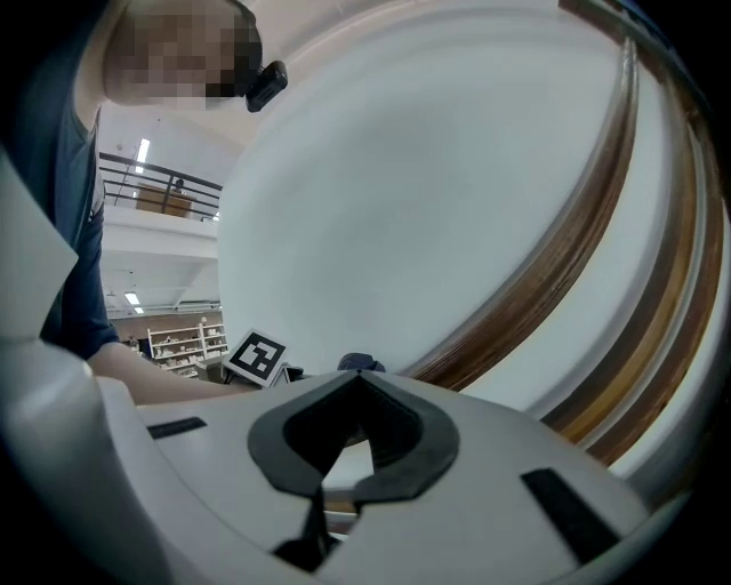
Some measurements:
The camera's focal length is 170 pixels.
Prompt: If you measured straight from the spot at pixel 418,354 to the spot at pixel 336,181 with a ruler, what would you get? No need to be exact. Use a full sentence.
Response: distance from the spot at pixel 418,354 to the spot at pixel 336,181 is roughly 39 cm

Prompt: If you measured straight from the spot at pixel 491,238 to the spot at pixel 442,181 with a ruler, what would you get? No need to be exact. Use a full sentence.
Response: distance from the spot at pixel 491,238 to the spot at pixel 442,181 is roughly 13 cm

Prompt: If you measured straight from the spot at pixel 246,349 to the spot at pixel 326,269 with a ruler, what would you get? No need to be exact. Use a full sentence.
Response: distance from the spot at pixel 246,349 to the spot at pixel 326,269 is roughly 22 cm

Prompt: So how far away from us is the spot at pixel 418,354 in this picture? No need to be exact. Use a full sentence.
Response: Measured from the camera, the spot at pixel 418,354 is 27 cm away.

